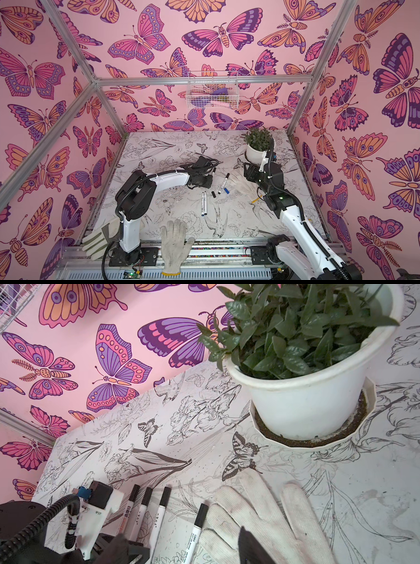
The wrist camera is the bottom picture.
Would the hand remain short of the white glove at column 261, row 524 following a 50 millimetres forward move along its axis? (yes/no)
Yes
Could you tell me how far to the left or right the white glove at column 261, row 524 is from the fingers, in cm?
Right by 10.8 centimetres
